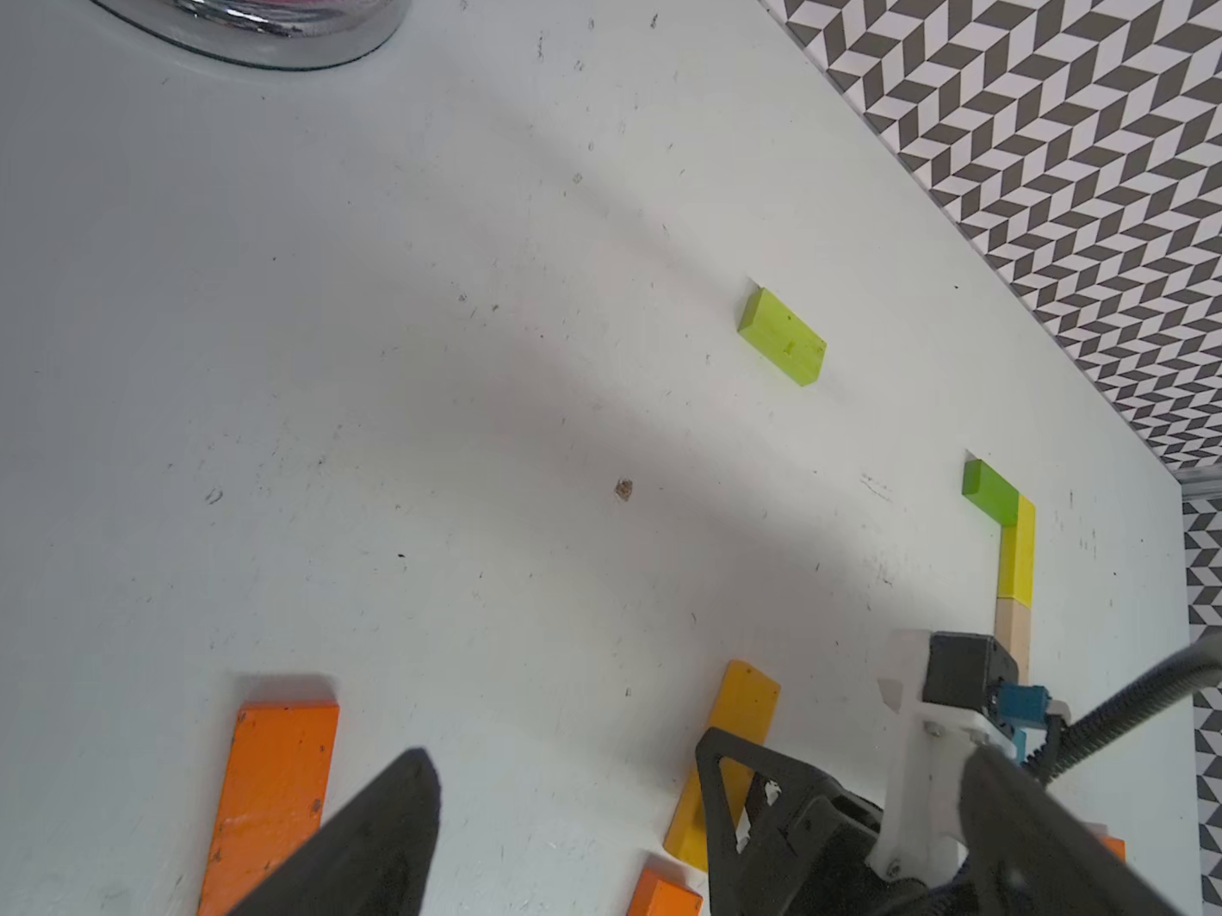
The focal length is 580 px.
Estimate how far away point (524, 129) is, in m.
0.309
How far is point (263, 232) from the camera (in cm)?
23.1
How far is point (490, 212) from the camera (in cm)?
28.9
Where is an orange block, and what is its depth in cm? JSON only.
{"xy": [272, 799], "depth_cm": 19.2}
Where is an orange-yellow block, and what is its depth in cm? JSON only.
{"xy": [742, 713], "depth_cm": 30.9}
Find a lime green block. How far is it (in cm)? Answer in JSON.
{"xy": [772, 329], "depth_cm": 36.9}
